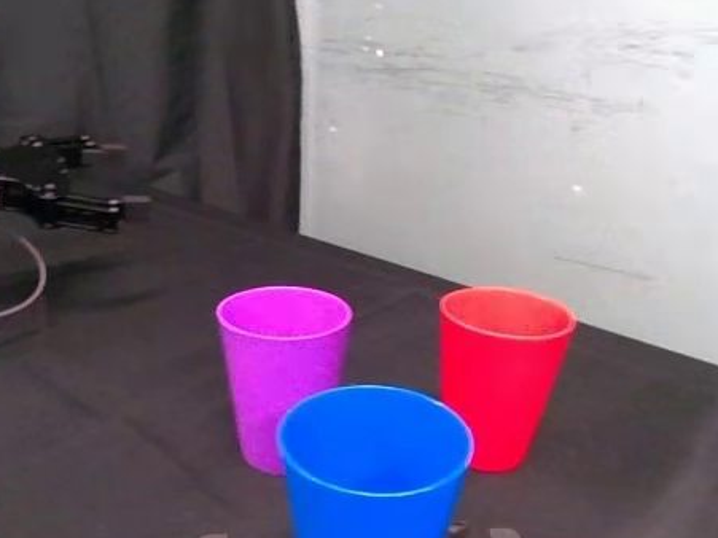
Q1. How much jaw opening does the red cup at (505, 338) require?
A1. 5.4 cm

Q2. What length does the red cup at (505, 338) have?
A2. 9.5 cm

